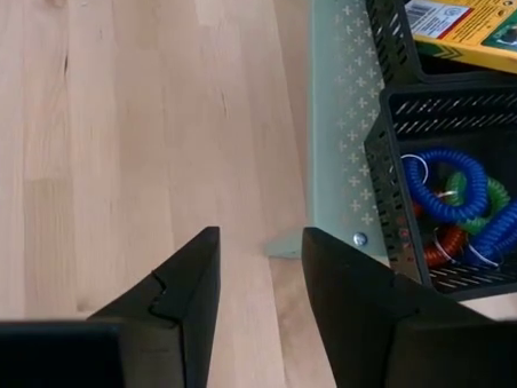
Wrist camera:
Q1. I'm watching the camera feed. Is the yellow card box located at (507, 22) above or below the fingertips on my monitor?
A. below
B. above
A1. B

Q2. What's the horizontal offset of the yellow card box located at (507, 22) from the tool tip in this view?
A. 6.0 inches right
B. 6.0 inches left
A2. A

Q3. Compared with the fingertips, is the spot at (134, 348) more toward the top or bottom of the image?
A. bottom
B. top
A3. A

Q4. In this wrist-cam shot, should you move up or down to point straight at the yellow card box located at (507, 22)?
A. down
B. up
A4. B

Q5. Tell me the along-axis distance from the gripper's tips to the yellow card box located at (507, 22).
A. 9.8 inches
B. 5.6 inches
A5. B

